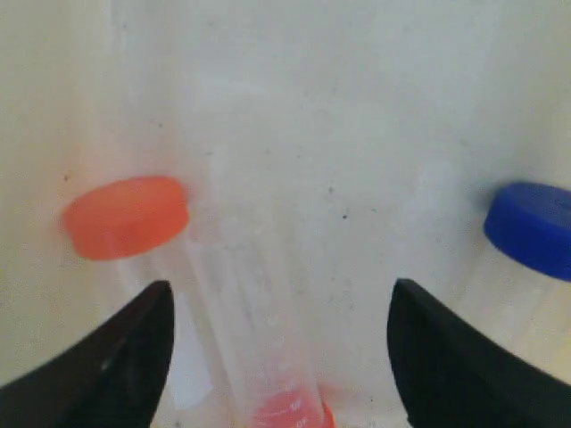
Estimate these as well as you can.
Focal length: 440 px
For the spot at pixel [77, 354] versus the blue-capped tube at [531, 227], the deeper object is the blue-capped tube at [531, 227].
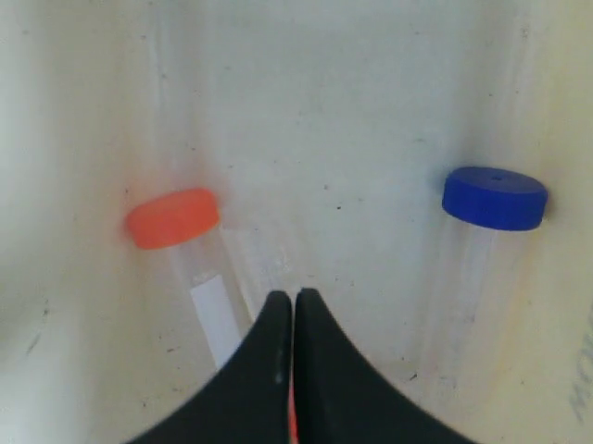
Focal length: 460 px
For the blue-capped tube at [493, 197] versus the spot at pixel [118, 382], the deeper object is the spot at pixel [118, 382].
